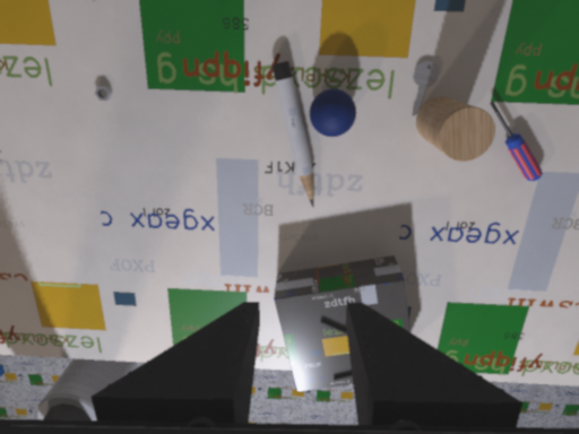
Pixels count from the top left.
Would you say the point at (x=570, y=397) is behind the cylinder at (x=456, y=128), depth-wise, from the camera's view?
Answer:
Yes
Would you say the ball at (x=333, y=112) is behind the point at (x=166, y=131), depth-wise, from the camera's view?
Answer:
No
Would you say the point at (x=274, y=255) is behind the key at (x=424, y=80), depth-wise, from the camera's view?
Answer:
Yes
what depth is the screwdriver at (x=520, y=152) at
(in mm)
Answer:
Close to 380 mm.
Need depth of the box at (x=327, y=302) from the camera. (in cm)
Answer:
Looks like 40.9 cm.
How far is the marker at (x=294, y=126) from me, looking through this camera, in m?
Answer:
Roughly 0.377 m from the viewpoint.
